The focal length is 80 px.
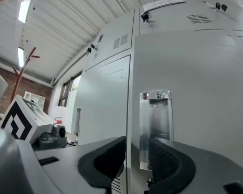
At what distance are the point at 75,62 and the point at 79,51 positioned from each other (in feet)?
1.18

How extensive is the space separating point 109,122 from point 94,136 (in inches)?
2.82

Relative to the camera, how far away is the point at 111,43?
318 millimetres

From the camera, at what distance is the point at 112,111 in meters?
0.20

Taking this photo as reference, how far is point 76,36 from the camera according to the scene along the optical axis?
1567 millimetres

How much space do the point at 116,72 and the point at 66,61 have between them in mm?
3111

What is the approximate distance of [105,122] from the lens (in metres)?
0.20

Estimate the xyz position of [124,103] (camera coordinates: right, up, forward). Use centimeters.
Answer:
(0.7, -1.5, 18.1)

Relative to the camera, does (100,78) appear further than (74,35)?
No

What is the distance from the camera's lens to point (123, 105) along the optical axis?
7.20 inches

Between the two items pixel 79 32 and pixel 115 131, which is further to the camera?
pixel 79 32

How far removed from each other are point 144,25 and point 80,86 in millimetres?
364

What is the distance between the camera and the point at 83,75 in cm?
37.4

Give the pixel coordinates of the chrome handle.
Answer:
(155, 121)

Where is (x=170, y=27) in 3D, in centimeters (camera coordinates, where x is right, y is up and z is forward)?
(13.5, 21.3, 16.3)

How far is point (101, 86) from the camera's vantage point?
0.26 meters

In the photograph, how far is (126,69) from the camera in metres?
0.21

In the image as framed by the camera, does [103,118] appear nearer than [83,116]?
Yes
